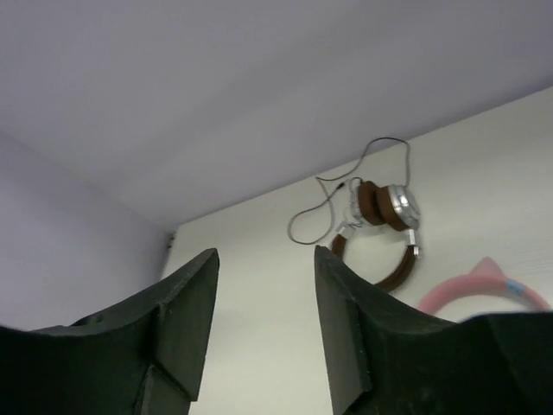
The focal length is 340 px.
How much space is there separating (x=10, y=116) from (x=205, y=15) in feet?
1.819

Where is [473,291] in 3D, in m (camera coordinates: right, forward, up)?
(0.266, 0.459, -0.111)

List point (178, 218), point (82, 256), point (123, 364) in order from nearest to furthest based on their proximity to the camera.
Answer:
point (123, 364)
point (82, 256)
point (178, 218)

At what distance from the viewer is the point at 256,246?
783mm

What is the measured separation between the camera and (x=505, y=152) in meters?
0.545

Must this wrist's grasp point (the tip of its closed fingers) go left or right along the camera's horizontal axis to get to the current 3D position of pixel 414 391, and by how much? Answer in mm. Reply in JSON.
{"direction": "right", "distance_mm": 26}

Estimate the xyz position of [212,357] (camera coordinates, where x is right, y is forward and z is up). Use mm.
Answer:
(-130, 678, -293)

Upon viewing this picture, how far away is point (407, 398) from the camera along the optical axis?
53 millimetres

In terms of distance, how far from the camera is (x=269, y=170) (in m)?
0.817

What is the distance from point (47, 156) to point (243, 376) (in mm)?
736

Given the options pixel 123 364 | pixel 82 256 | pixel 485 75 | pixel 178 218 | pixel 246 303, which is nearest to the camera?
pixel 123 364

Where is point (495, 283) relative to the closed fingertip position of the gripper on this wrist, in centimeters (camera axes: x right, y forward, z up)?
(28.3, 28.2, -7.4)

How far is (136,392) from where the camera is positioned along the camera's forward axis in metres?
0.067

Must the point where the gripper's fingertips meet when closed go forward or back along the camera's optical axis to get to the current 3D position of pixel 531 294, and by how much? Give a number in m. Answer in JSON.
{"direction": "forward", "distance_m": 0.245}

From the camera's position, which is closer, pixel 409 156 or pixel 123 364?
pixel 123 364

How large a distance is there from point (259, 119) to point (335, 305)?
0.638 meters

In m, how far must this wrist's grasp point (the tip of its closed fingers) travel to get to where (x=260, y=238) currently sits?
0.645

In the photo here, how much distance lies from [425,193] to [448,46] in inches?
9.34

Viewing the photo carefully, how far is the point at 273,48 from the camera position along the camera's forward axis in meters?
0.573

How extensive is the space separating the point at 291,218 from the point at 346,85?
301 millimetres

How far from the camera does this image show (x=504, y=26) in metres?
0.500

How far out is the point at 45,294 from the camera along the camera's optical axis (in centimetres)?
78.3

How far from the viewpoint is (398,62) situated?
0.565 m

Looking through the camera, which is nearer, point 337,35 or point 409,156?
point 337,35

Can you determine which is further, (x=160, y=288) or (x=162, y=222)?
(x=162, y=222)

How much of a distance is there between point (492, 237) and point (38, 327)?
0.914 m

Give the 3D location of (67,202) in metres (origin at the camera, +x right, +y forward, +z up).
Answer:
(-0.545, 0.877, 0.020)
